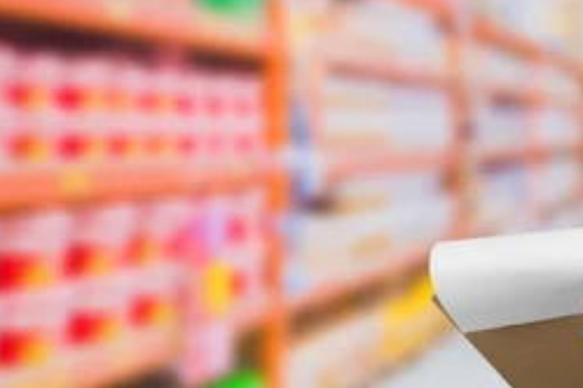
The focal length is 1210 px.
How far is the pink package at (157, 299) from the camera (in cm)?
312.3
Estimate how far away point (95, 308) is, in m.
2.884
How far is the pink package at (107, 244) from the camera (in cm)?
289.5
